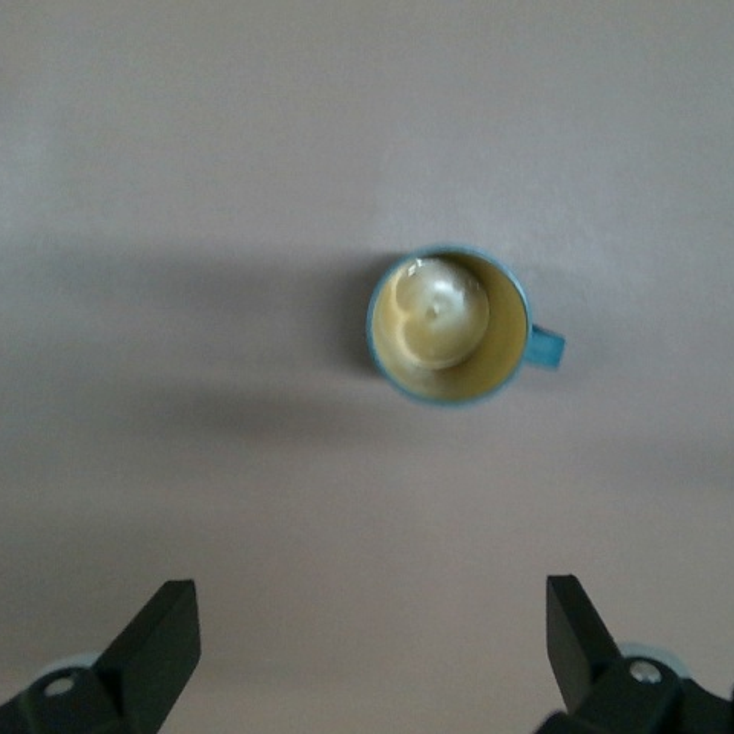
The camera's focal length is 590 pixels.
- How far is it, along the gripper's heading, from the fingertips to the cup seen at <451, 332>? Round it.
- 0.23 m
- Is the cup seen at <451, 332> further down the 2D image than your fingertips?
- no
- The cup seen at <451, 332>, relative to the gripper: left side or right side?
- right
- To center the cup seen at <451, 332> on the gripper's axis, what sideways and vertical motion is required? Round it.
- 0.04 m to the right; 0.06 m up
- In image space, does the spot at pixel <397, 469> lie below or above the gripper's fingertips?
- above
